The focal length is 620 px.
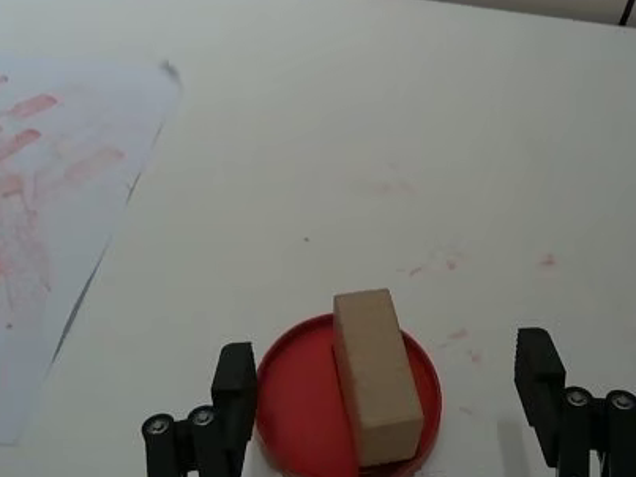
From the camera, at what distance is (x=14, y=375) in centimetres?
22.7

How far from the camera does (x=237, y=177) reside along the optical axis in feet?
0.972

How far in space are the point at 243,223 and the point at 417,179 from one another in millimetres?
86

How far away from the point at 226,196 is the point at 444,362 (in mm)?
123

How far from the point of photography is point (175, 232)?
0.892 ft

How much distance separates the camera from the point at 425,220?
27.9 cm

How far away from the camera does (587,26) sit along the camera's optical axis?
404 millimetres

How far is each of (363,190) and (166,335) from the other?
4.37 inches

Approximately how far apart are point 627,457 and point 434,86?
254 mm

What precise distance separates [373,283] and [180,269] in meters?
0.078

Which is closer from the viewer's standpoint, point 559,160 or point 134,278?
point 134,278

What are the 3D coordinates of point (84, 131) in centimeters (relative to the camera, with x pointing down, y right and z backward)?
(-5.3, -11.5, -31.4)

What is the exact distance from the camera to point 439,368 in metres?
0.229

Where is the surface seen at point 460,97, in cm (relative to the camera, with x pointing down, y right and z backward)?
(-8.0, 8.1, -34.4)

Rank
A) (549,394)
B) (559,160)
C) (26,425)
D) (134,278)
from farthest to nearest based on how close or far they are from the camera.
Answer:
(559,160) > (134,278) > (26,425) > (549,394)

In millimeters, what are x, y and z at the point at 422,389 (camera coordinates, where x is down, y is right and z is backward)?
(53, 37, -219)

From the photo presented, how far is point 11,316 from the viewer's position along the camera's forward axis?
0.242m

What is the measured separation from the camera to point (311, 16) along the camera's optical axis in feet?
1.302

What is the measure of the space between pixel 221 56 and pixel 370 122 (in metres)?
0.101

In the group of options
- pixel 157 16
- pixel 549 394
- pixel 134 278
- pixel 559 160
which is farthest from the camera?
pixel 157 16

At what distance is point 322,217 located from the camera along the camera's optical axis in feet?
0.918

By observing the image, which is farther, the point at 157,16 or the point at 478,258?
the point at 157,16
